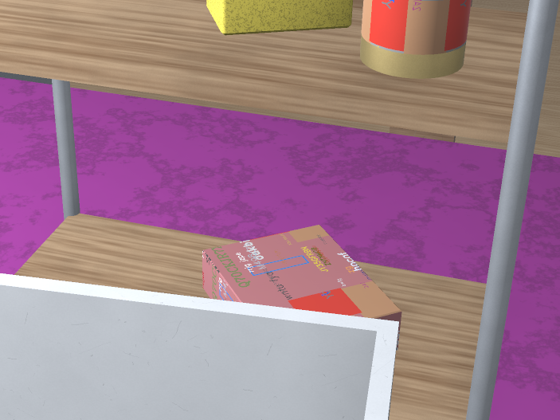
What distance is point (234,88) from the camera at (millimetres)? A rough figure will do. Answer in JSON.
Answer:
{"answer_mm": 596}
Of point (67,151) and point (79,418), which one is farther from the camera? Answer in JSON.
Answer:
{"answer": "point (67,151)"}
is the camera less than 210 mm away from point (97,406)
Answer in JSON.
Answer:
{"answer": false}
